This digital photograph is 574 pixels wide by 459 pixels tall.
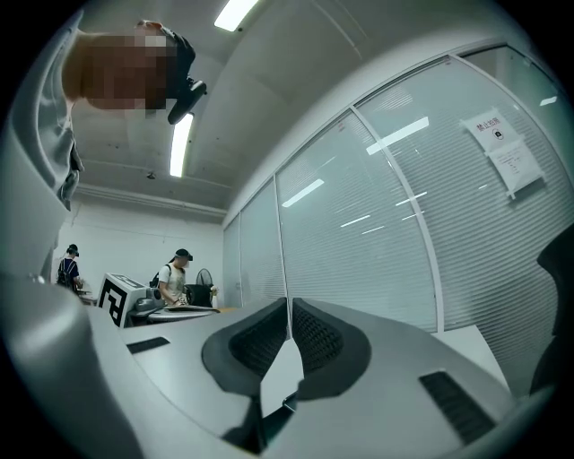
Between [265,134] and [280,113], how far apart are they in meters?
0.487

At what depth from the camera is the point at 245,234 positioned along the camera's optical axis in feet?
7.237

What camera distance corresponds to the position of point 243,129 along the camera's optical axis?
2.192 m

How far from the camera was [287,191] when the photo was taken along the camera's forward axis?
1476 millimetres

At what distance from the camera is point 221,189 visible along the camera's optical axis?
11.264ft

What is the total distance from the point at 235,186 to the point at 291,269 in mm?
2596

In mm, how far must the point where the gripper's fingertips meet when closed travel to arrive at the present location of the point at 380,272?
799

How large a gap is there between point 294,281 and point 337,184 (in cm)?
92.3

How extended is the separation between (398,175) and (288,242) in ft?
3.487

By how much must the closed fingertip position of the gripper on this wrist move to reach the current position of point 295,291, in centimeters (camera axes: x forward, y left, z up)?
(106.6, -6.5, -51.0)

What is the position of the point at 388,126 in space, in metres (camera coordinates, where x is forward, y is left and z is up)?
(0.673, -0.696, 0.726)

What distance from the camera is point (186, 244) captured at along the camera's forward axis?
2832 millimetres

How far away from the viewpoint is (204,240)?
3.133 m

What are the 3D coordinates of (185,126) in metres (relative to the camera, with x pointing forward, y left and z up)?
(1.224, 1.343, 1.342)

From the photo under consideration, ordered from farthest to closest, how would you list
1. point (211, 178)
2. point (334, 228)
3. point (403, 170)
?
point (211, 178)
point (334, 228)
point (403, 170)

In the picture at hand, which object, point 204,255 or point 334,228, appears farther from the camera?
point 204,255

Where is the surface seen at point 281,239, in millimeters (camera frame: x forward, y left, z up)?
(1428, 85, -99)

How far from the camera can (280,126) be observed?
1818 millimetres

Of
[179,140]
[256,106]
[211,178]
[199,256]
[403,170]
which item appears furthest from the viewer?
[211,178]

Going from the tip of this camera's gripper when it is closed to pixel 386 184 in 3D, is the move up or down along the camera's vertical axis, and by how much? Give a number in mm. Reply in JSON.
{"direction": "up", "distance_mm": 337}

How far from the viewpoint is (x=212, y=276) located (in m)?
2.911

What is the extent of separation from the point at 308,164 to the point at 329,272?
1.021 meters

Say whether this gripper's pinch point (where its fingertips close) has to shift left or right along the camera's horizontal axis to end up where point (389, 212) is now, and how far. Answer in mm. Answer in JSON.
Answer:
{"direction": "right", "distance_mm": 590}

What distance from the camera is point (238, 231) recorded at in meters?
2.504

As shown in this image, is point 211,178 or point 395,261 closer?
point 395,261

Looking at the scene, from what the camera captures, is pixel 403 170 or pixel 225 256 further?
pixel 225 256

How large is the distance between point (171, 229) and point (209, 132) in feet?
7.983
